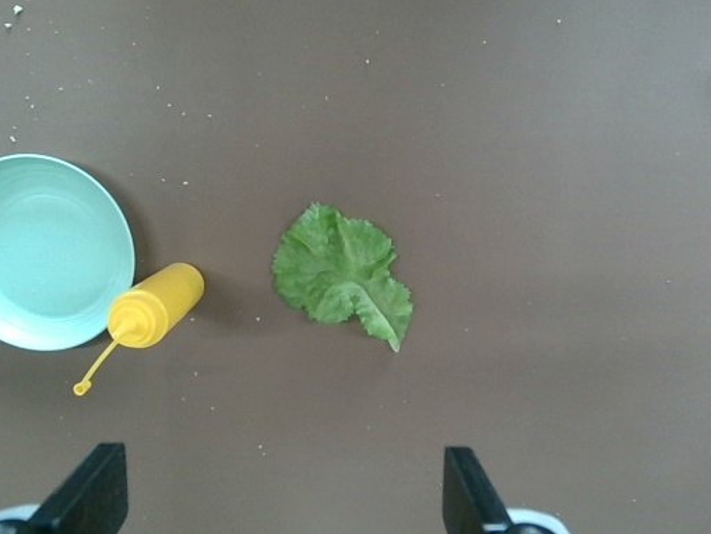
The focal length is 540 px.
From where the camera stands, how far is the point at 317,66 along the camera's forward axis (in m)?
0.521

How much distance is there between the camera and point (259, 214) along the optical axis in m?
0.545

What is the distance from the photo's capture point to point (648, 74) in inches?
21.05

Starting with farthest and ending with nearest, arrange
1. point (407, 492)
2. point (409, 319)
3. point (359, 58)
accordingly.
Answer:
point (407, 492), point (409, 319), point (359, 58)

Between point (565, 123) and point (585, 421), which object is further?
point (585, 421)

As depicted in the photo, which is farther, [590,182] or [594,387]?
[594,387]

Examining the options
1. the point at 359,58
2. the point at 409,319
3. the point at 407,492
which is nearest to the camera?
the point at 359,58

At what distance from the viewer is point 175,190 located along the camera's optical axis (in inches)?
21.14

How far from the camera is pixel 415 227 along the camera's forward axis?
55.3 centimetres

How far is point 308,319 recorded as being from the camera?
1.858 feet

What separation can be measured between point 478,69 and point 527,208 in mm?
146

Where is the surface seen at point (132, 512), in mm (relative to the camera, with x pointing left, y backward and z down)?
(254, -600, 279)

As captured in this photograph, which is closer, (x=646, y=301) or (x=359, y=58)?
(x=359, y=58)

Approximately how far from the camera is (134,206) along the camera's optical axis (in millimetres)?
538

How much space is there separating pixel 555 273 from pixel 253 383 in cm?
33.7

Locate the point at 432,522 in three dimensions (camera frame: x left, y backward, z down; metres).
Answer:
(-0.086, -0.613, 0.287)

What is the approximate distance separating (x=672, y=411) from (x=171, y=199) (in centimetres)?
57.8

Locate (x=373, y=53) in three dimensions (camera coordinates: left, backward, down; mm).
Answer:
(-17, -521, -206)

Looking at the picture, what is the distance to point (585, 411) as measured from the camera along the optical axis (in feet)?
1.954

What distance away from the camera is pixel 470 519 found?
12.2cm

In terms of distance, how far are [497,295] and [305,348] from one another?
0.684ft

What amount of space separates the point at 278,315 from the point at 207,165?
16.9cm

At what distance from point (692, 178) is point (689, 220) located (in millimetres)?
42
